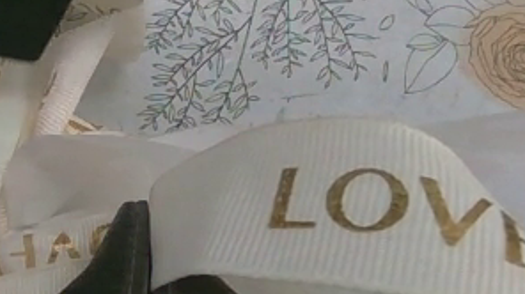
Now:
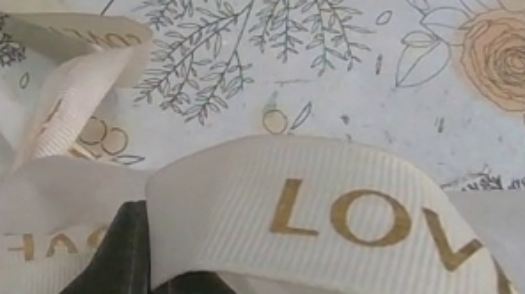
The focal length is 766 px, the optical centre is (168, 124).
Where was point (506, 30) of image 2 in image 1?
[513, 26]
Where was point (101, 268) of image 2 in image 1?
on the gripper
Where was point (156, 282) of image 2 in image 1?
on the gripper
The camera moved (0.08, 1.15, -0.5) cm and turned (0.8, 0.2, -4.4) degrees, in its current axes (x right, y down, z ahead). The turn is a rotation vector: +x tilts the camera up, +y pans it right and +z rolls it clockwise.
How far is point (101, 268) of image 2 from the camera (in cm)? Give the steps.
In image 1: it moves with the camera, so can't triangulate
Depth ≈ 10.9 cm
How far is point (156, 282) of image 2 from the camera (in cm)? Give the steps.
In image 1: it moves with the camera, so can't triangulate
Depth ≈ 10.7 cm
